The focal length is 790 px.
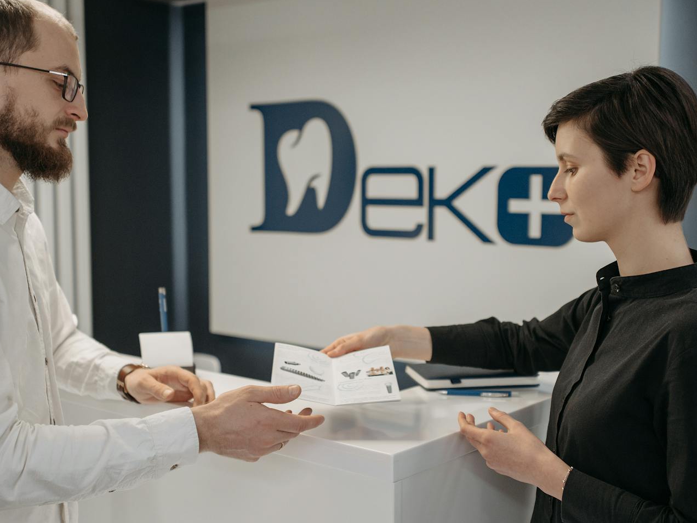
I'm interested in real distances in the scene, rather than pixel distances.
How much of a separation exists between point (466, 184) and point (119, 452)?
3.04 meters

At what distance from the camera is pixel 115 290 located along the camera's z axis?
5.07 m

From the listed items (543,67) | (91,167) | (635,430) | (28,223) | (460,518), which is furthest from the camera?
(91,167)

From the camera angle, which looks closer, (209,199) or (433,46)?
(433,46)

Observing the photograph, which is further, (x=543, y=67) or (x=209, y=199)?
(x=209, y=199)

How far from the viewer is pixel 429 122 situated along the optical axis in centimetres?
430

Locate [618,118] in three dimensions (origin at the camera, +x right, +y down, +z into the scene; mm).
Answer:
(497, -262, 1463)

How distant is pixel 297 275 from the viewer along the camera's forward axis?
4.94m

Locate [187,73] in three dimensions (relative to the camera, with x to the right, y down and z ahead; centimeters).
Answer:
(-111, -130, 542)

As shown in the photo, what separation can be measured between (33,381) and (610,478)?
114 centimetres

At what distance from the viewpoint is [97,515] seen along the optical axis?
6.82ft

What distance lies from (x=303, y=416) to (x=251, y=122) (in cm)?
378

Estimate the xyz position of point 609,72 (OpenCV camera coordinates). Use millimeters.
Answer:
(1204, -872, 3668)

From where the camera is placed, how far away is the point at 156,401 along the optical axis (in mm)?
1897

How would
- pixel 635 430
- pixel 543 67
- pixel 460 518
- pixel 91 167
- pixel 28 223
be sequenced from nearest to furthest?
pixel 635 430
pixel 460 518
pixel 28 223
pixel 543 67
pixel 91 167

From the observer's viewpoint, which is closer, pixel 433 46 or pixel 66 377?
pixel 66 377

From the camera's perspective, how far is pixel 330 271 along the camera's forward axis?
4.79 metres

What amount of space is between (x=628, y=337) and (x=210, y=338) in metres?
4.33

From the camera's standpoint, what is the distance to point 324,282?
482cm

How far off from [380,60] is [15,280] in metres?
3.25

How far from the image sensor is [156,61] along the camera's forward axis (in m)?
5.23

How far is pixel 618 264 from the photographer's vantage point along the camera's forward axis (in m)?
1.58

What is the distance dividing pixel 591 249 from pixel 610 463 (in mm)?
2484
